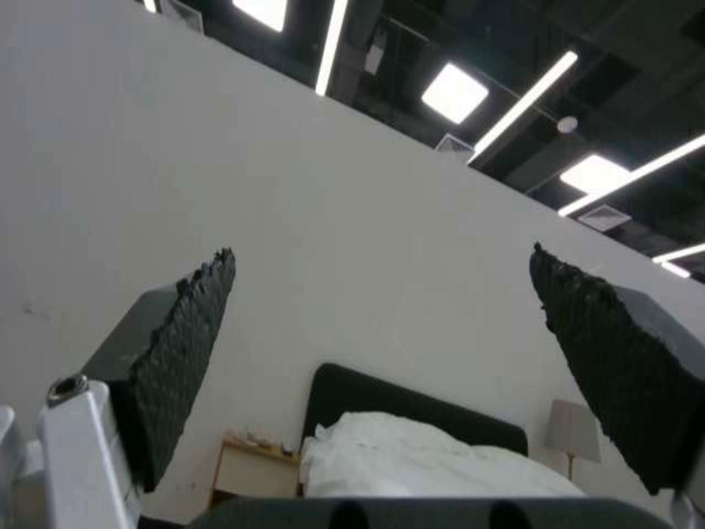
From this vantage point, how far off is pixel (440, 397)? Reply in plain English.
I'd say 7.6 feet.
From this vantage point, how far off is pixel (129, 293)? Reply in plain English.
I'd say 6.3 feet.
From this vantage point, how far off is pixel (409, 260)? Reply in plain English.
I'd say 7.9 feet.
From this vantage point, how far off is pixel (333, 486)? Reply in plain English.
I'd say 3.8 feet.
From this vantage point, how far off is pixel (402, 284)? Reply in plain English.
I'd say 7.8 feet.
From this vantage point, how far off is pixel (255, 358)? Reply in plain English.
I'd say 6.7 feet.
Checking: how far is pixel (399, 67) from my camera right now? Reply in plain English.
I'd estimate 14.5 feet.
